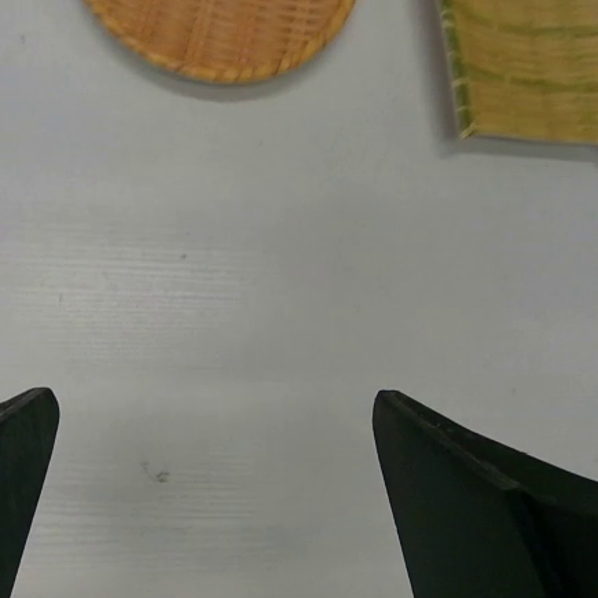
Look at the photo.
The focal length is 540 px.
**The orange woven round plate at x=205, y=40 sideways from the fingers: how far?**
Left: 1.3 centimeters

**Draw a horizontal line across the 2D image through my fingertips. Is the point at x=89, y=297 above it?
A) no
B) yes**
B)

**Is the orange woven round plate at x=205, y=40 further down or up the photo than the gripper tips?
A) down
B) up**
B)

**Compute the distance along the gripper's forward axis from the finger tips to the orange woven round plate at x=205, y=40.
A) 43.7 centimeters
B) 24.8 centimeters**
B)

